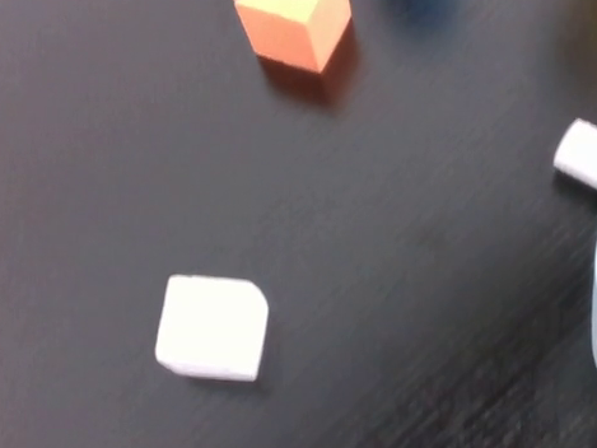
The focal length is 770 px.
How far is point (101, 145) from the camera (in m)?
0.389
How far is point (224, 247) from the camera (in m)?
0.353
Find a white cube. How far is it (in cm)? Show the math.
Position in the image: (213, 329)
Endpoints: (160, 321), (263, 334)
Span in the image = √((263 - 160)² + (334 - 321)²) = 104 px
Real span ≈ 4.2 cm
Depth = focal length × real span / span in the image = 770 × 4.2 / 104 = 31.1 cm
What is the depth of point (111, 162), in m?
0.384
